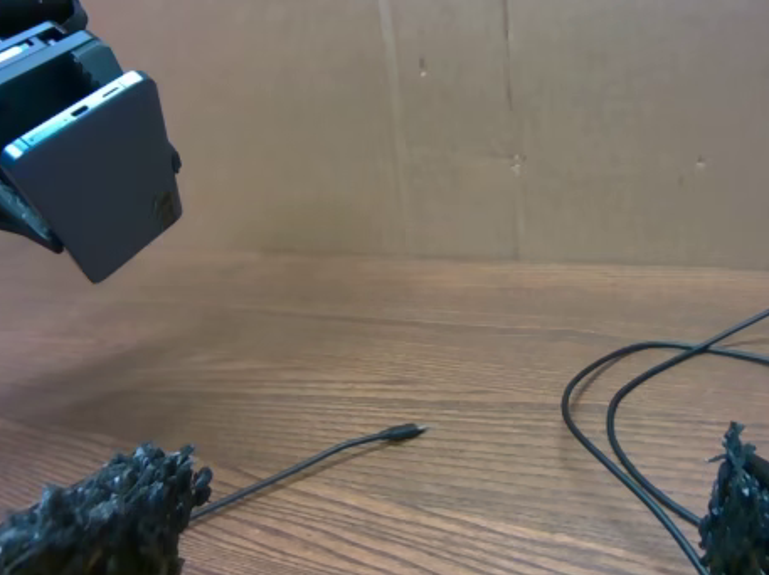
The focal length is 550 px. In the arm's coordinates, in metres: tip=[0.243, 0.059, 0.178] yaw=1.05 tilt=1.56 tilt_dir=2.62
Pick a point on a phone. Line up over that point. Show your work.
Phone: pixel (91, 167)
Spot straight below the gripper: below the picture
Gap right in the picture ≈ -0.180 m
Gap up in the picture ≈ 0.194 m
Picture right, in the arm's axes = (cos(yaw), sin(yaw)) = (cos(1.05), sin(1.05)) = (0.498, 0.867)
Picture up, in the arm's axes = (-sin(yaw), cos(yaw)) = (-0.867, 0.498)
Move = gap right × picture right + gap up × picture up = -0.180 × (0.498, 0.867) + 0.194 × (-0.867, 0.498) = (-0.258, -0.059) m
Goal = tip + move = (0.243, 0.059) + (-0.258, -0.059) = (-0.015, 0.000) m
Length of the move = √((-0.258)² + (-0.059)²) = 0.265 m
Lined up before moving (within 0.02 m)? 0.265 ≥ 0.02, so no
